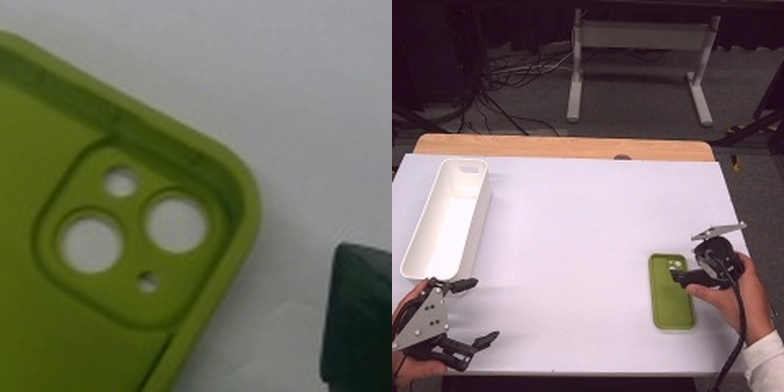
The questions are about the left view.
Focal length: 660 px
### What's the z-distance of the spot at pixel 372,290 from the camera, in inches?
Roughly 3.6 in.

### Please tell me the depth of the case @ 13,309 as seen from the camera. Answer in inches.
Roughly 5.1 in.

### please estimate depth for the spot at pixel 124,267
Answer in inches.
Roughly 5.3 in.

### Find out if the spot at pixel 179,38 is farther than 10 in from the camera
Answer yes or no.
No.

